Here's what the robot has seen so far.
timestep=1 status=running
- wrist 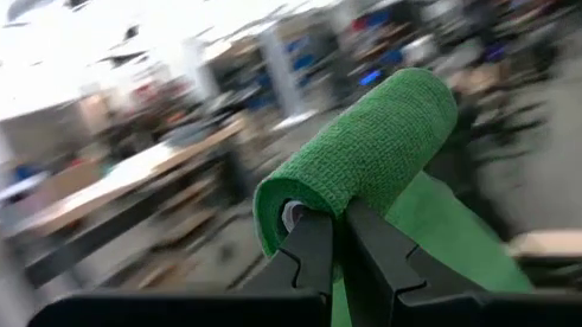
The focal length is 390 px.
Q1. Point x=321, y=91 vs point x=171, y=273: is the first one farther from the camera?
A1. Yes.

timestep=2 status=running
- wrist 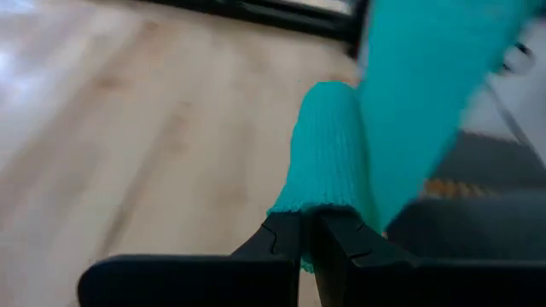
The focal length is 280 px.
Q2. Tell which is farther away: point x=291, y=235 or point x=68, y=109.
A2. point x=68, y=109

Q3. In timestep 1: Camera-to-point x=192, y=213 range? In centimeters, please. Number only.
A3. 279

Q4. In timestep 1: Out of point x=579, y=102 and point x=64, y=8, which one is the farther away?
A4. point x=64, y=8

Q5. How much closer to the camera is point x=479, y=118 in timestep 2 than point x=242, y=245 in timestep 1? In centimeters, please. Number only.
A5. 134

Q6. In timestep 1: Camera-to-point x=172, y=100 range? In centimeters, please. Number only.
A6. 436

